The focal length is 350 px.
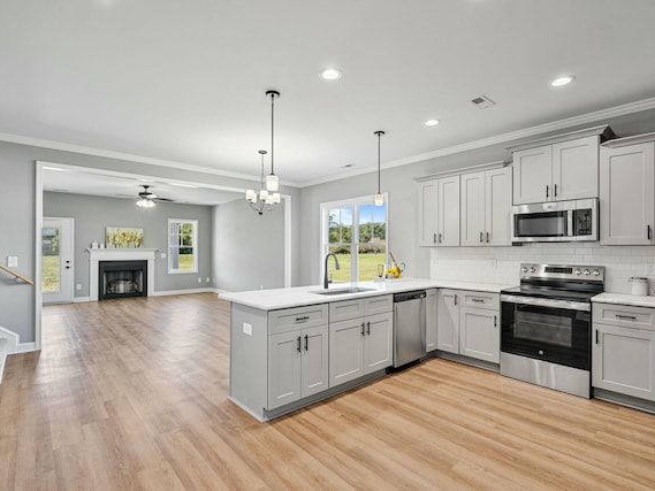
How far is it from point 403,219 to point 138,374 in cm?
402

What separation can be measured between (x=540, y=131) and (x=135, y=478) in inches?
192

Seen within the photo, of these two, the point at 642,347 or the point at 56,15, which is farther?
the point at 642,347

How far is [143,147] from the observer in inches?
195

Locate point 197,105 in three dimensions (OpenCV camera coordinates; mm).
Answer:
(-1291, -1393, 3504)

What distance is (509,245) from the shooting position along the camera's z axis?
404 centimetres

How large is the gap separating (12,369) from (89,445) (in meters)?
2.37

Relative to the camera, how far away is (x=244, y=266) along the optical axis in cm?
920

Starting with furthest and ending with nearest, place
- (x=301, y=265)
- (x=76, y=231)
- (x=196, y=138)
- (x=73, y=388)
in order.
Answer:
(x=76, y=231)
(x=301, y=265)
(x=196, y=138)
(x=73, y=388)

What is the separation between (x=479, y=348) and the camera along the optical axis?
3931mm

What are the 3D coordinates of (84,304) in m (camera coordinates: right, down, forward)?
(-5.83, 1.41, 8.49)

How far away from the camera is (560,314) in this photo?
10.9 feet

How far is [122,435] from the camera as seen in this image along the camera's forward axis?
2.53 m

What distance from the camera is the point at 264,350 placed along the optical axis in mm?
2721

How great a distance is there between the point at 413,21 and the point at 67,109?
3.50 meters

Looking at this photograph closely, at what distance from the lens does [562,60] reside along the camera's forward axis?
8.71 ft

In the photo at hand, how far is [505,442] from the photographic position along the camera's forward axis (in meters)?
2.46

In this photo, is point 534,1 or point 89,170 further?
point 89,170

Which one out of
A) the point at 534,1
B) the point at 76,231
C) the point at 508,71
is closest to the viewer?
the point at 534,1

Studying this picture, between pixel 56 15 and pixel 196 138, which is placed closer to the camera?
pixel 56 15

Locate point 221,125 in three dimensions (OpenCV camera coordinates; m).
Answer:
(-1.22, -1.38, 4.06)

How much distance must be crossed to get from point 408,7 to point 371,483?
2783mm

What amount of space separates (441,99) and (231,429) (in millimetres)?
3378
